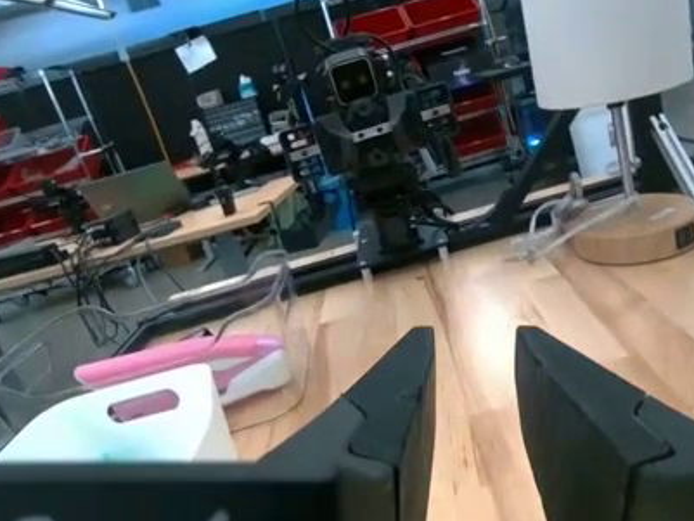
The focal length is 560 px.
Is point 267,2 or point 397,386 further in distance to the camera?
point 267,2

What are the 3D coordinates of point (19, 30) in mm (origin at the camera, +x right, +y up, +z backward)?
(-2581, 1841, -4843)

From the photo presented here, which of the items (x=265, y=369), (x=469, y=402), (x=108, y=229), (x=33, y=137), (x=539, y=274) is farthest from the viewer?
(x=33, y=137)

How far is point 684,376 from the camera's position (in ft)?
1.19

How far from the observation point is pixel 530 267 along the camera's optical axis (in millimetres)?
626

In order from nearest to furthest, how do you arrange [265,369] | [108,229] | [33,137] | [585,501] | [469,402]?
[585,501], [469,402], [265,369], [108,229], [33,137]

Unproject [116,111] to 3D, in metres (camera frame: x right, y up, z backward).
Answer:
(-1.849, 1.215, -4.851)

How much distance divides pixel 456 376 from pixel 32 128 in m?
5.22

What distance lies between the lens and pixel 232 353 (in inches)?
20.94

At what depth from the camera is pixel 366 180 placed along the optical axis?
73.0cm

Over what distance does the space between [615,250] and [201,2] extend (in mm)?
4953

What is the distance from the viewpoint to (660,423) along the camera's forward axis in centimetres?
6.2

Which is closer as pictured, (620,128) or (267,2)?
(620,128)

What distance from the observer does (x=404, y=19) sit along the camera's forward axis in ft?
15.53

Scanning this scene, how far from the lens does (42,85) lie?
4.81 m

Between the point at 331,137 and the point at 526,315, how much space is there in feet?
0.85

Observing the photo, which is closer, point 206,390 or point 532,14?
point 206,390

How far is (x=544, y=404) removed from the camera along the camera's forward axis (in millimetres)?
83

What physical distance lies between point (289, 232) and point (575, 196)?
1586mm

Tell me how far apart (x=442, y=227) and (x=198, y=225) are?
143.1 cm

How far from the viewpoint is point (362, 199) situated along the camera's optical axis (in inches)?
29.78

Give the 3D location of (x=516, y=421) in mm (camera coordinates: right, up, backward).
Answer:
(120, -114, -385)

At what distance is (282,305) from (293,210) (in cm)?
178.5
